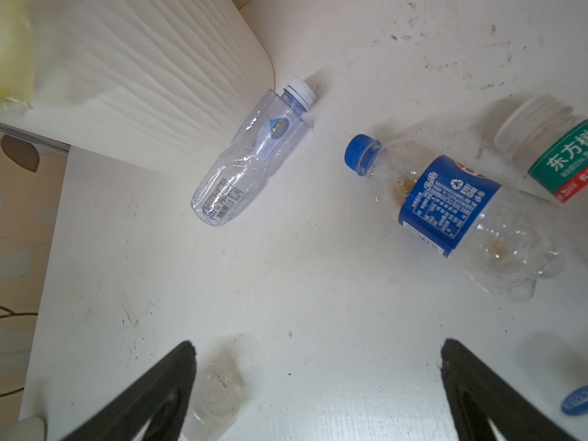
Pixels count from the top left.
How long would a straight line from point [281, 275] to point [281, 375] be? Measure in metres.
Just about 0.091m.
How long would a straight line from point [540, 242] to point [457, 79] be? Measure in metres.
Just about 0.165m.
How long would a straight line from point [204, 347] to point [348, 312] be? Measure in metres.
Just about 0.188m.
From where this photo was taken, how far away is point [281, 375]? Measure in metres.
Somewhere near 0.250m.
